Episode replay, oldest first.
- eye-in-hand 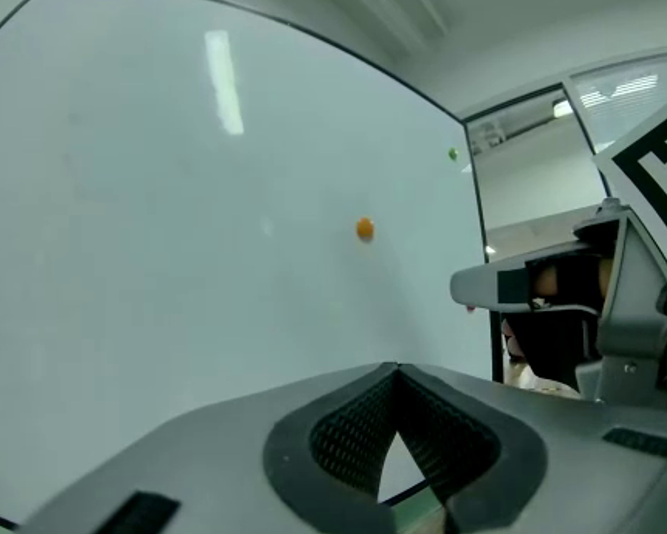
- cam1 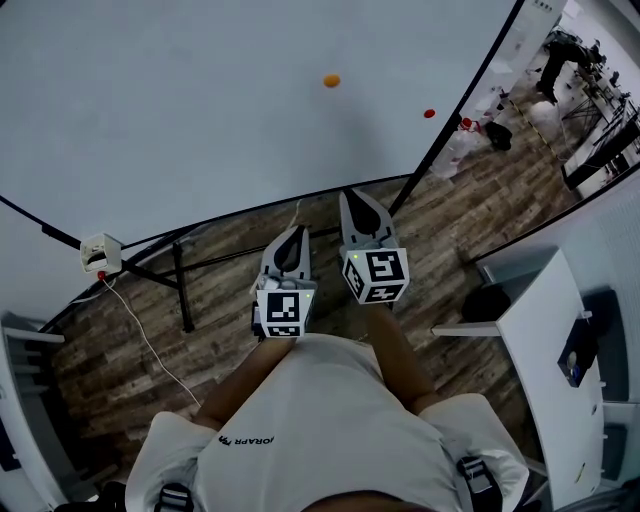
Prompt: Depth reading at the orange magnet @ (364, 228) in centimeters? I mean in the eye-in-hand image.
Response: 36.4

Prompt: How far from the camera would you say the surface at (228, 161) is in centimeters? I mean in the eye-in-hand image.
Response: 29.3

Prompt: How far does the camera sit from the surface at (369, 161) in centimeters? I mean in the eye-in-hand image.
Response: 38.9

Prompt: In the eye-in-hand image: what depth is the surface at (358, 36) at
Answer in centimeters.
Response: 147.5

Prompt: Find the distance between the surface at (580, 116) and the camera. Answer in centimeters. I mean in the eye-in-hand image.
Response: 63.5

